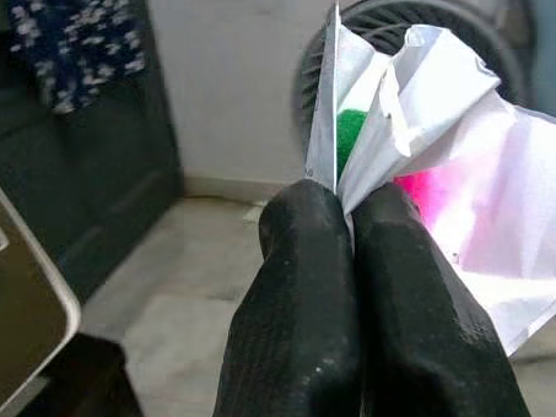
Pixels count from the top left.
**Range to the surface at (10, 308) (cm)? Format: JSON**
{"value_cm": 47.2}

**Tell me the distance between the camera and the surface at (334, 60). Answer in cm. Format: JSON**
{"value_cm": 10.8}

**Compute the norm of the vector from the surface at (334, 60) to the crumpled white paper wrapper @ (449, 151). Answer in cm. Format: JSON**
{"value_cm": 3.3}

**I want to know how far the surface at (346, 90) is from the camera. Answer in cm. Format: JSON**
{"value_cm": 10.7}

**Depth reading at the surface at (296, 288) (cm)? Format: JSON**
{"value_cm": 6.2}

**Which has the larger distance to the camera, the surface at (5, 4) or the crumpled white paper wrapper @ (449, 151)? Format: JSON**
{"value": "surface at (5, 4)"}

